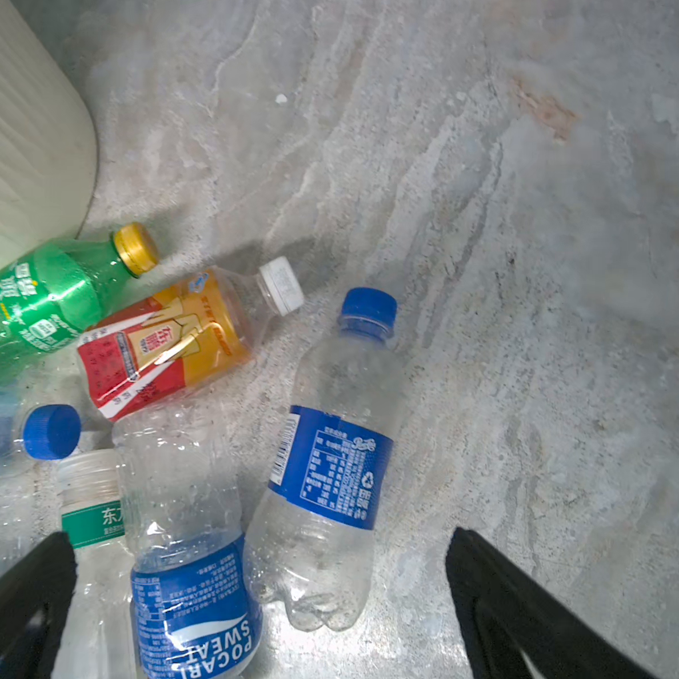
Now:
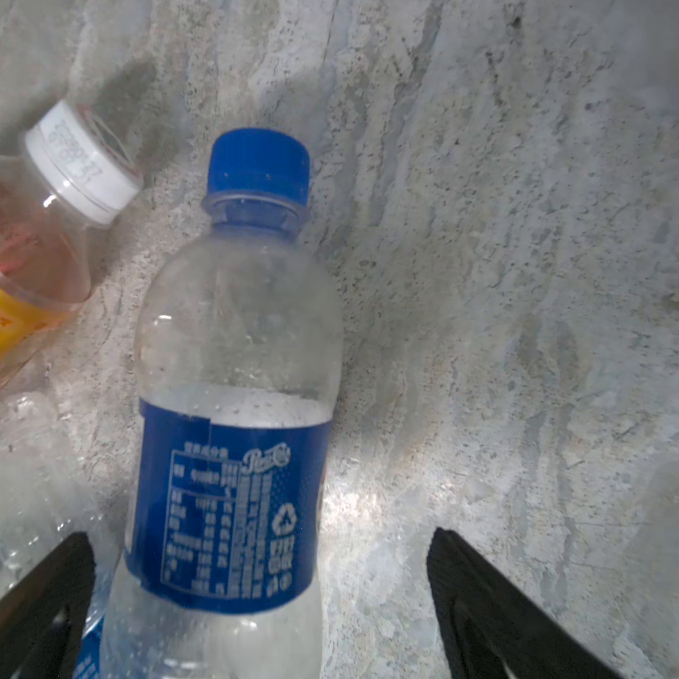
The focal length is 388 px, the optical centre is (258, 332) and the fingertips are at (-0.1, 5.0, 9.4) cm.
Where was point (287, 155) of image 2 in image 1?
[388, 303]
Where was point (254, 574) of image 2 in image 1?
[350, 502]
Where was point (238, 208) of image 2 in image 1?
[358, 323]
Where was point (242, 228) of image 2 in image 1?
[359, 333]
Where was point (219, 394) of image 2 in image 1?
[345, 407]
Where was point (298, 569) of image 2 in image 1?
[369, 512]
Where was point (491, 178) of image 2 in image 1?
[494, 335]
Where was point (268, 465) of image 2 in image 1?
[364, 447]
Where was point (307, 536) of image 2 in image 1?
[376, 498]
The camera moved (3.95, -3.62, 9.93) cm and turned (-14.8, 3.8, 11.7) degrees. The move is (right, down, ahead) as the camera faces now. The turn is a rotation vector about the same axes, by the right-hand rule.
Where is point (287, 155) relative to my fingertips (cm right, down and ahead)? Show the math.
Same point in image 1: (388, 303)
Lens distortion: small
Without the rotation = (388, 303) rotated by (14.8, -3.8, -11.7) degrees = (348, 175)
Disparity in x = 348 - 287 = 61 px
Pixels from centre = 348 - 258 = 90 px
Depth = (focal length * move right - pixels from centre * move ahead) / disparity = (388 * 3.95 - 90 * 9.93) / 61 = (1532.6 - 893.7) / 61 = 638.9 / 61 = 10.5 cm
Right of the camera ≈ 0.8 cm
Down from the camera ≈ -4.5 cm
Offset = (right, down, depth) - fingertips = (0.8, -4.5, 10.5) - (-0.1, 5.0, 9.4) = (0.9, -9.5, 1.1) cm
Would closing now pinch that exact spot? no
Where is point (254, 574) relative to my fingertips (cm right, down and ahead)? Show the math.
Same point in image 1: (350, 502)
Lens distortion: small
Without the rotation = (350, 502) rotated by (14.8, -3.8, -11.7) degrees = (338, 374)
Disparity in y = 374 - 574 = -200 px
Pixels from centre = 374 - 332 = 42 px
Depth = (focal length * move down - pixels from centre * move ahead) / disparity = (388 * (-3.62) - 42 * 9.93) / (-200) = (-1404.56 - 417.06) / (-200) = -1821.62 / (-200) = 9.1 cm
Right of the camera ≈ -0.1 cm
Down from the camera ≈ 5.3 cm
Offset = (right, down, depth) - fingertips = (-0.1, 5.3, 9.1) - (-0.1, 5.0, 9.4) = (0.0, 0.3, -0.3) cm
Would closing now pinch that exact spot? yes
